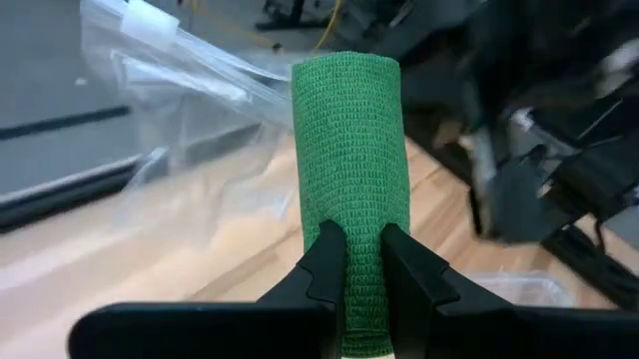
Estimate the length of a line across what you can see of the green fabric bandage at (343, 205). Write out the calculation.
True span ≈ 3.7 cm
Opposite edges: (301, 209), (408, 200)
Span in pixels = √((408 - 301)² + (209 - 200)²) = 107 px
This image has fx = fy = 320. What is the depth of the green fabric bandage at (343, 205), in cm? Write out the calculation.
Distance = focal length × true span / span in pixels = 320 × 3.7 / 107 = 11.1 cm
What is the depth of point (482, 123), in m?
0.14
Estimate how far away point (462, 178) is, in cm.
55.3
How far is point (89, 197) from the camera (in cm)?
32.6
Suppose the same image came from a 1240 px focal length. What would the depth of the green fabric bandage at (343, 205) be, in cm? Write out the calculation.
Distance = focal length × true span / span in pixels = 1240 × 3.7 / 107 = 42.9 cm
